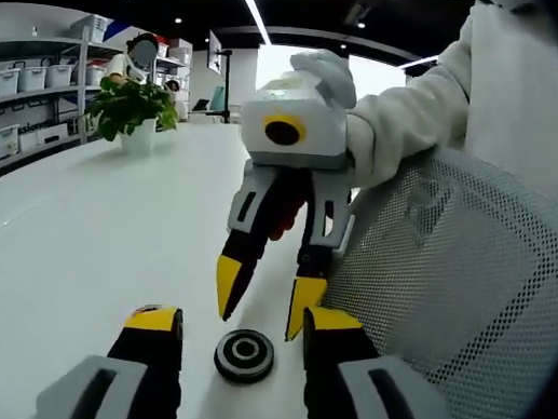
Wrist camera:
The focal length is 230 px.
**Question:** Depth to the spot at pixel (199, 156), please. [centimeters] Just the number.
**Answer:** 70.8

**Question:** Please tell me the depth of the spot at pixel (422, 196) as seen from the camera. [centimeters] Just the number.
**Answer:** 20.2

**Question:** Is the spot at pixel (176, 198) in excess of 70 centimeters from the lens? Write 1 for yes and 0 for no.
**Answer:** 0

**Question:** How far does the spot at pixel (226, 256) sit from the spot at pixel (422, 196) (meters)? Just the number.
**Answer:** 0.198

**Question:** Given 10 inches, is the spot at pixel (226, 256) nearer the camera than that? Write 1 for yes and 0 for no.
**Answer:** 1

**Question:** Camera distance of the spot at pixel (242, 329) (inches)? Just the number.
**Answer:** 6.4

